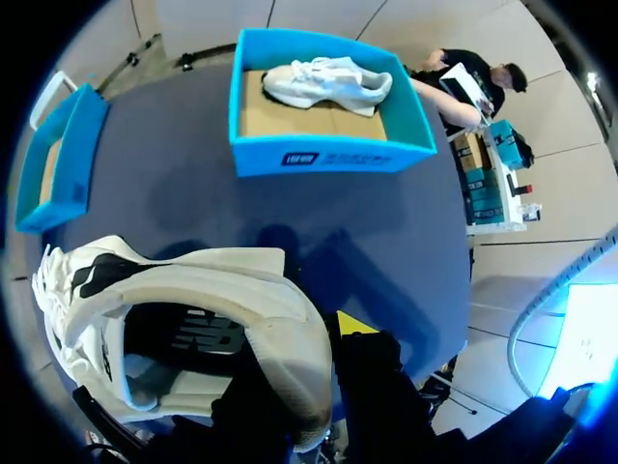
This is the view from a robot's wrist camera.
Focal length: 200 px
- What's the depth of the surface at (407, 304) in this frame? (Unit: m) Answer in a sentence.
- Looking through the camera, the surface at (407, 304) is about 0.467 m away.
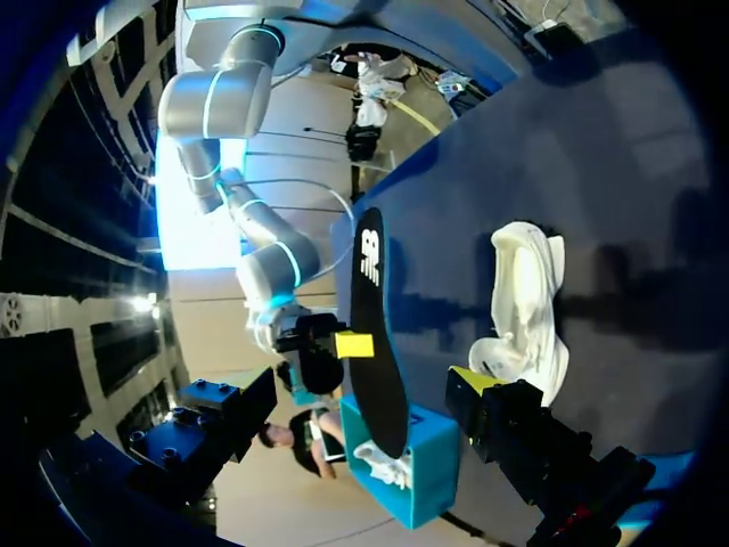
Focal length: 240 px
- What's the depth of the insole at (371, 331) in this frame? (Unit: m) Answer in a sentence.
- Looking through the camera, the insole at (371, 331) is about 0.225 m away.
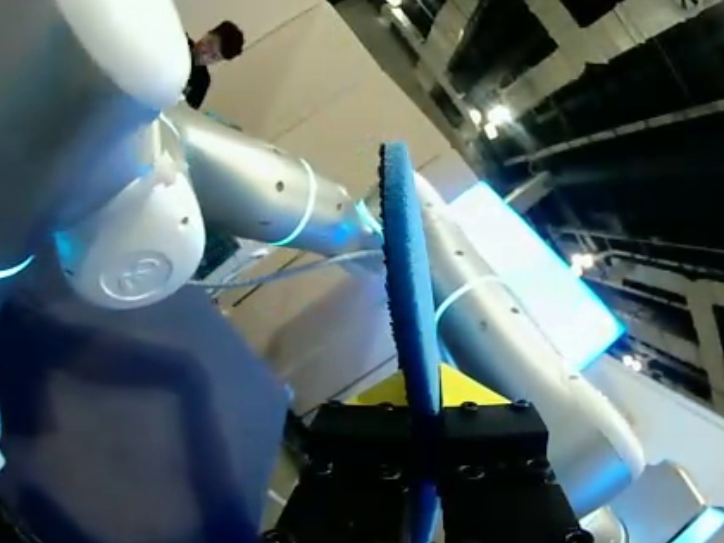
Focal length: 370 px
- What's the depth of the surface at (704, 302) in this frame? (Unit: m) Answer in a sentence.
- Looking through the camera, the surface at (704, 302) is about 4.051 m away.
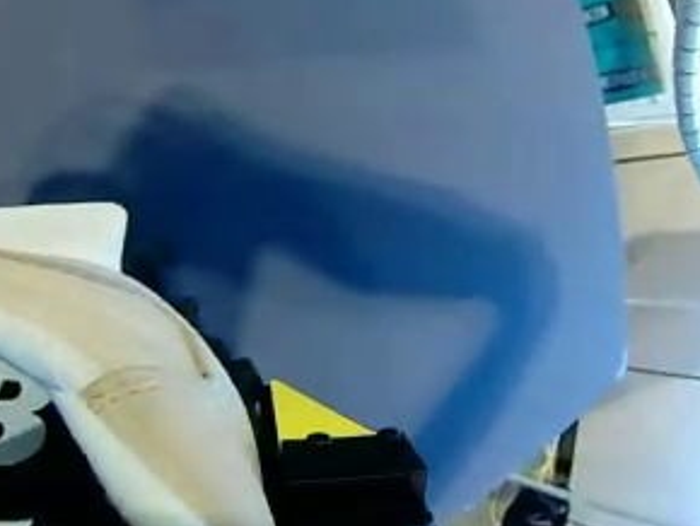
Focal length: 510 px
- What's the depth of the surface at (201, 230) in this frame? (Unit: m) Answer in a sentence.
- Looking through the camera, the surface at (201, 230) is about 0.341 m away.
